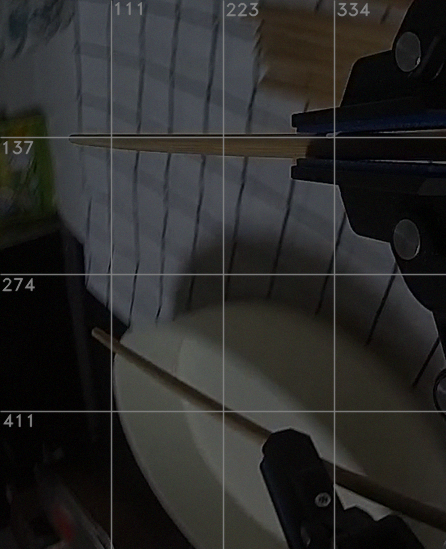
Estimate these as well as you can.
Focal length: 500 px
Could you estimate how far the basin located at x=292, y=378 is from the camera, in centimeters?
24.3
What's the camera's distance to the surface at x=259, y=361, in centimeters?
25.0
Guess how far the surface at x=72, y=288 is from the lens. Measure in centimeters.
64.4
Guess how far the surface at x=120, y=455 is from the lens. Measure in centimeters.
51.4
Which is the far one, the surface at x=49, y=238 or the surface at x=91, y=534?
surface at x=49, y=238
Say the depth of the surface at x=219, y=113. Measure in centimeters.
30.8
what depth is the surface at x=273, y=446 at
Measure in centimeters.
17.4
